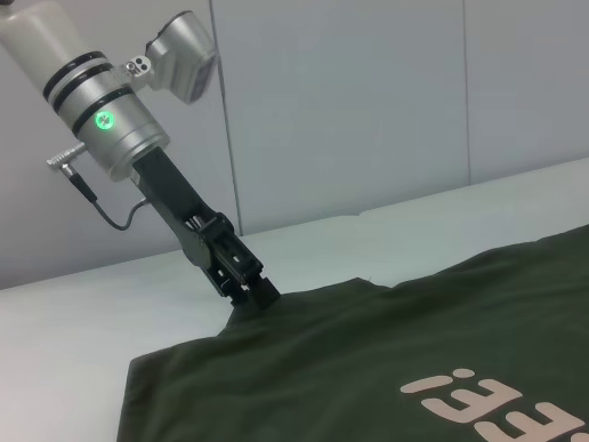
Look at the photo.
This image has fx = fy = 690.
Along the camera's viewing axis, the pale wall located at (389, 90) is 98 centimetres out.
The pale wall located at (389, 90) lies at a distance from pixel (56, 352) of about 60 centimetres.
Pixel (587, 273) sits 60 centimetres from the camera.
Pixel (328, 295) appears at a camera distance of 61 centimetres.
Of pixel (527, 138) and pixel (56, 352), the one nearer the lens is pixel (56, 352).
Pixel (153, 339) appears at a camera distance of 57 centimetres.
